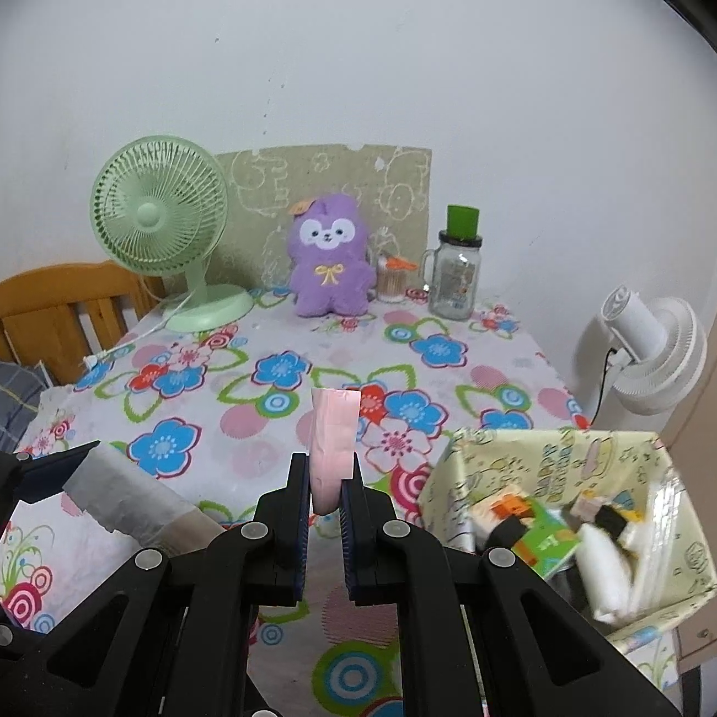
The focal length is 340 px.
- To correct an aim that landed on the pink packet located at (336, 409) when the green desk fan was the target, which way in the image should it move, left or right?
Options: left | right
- left
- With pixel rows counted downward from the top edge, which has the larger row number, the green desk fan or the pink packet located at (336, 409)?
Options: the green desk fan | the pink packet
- the pink packet
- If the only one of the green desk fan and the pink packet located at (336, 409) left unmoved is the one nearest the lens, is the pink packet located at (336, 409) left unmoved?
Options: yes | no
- yes
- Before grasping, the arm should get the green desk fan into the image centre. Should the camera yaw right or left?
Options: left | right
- left
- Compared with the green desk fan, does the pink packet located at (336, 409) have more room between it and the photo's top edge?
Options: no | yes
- yes
